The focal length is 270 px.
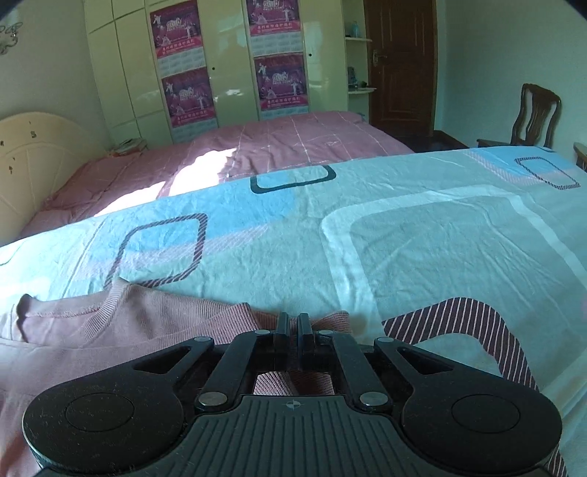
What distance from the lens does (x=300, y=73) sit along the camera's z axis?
6.079 feet

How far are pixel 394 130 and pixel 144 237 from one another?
3042mm

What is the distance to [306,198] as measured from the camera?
0.290 metres

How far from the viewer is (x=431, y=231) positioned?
8.78 inches

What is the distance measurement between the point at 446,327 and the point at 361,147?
937 millimetres

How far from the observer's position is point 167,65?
1.624 m

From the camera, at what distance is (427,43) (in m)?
2.041

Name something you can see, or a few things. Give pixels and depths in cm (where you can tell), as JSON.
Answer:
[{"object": "neckline", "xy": [73, 308], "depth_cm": 19.7}, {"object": "wooden chair", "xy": [536, 117]}, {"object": "dark door", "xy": [400, 65], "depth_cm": 222.0}]

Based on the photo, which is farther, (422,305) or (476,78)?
(476,78)

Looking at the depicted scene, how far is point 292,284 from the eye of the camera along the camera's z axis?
0.199 m

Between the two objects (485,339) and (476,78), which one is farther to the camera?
(476,78)

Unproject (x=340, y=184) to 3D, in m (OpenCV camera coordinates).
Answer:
(0.054, -0.079, 0.304)

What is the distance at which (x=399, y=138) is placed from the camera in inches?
102.00

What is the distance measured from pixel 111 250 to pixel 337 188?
0.269 metres

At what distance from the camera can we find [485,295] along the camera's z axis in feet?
0.540

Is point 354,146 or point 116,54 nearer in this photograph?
point 354,146

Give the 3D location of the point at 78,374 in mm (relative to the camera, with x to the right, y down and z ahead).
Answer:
(-162, 91, 143)

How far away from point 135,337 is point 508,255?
12.21 inches
